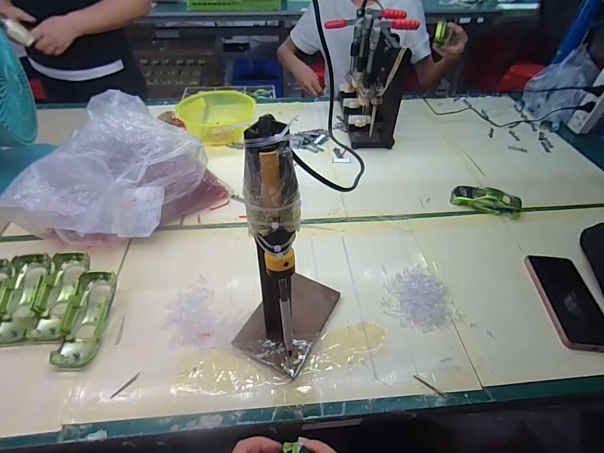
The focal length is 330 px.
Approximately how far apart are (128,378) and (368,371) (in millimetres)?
318

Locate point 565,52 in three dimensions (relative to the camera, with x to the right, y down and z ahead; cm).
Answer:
(72.0, -47.5, 89.7)

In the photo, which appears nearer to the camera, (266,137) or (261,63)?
(266,137)

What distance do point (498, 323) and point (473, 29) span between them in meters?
2.523

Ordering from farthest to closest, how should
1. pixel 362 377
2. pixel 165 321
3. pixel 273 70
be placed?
1. pixel 273 70
2. pixel 165 321
3. pixel 362 377

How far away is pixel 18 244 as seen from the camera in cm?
55.1

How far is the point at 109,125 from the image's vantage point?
455 mm

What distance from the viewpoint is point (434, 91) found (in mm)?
2488

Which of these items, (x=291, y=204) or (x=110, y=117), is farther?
(x=110, y=117)

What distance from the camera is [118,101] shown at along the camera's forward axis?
1.894 ft

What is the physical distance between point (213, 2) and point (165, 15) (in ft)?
1.127

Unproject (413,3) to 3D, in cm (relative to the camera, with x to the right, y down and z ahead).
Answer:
(35.7, -71.5, 105.4)

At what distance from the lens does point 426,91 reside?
2446 mm

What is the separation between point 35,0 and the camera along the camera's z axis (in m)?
0.900

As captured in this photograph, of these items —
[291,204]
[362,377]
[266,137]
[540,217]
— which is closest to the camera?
[266,137]

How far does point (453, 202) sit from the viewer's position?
0.668m

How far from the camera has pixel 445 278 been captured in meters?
0.542

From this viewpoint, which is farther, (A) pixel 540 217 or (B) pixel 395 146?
(B) pixel 395 146

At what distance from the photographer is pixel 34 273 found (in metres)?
0.522

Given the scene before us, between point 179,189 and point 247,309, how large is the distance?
265 mm

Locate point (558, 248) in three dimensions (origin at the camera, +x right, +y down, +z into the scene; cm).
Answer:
(45.4, 3.9, 58.2)

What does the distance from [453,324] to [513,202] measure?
0.310m

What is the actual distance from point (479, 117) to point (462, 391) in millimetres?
731
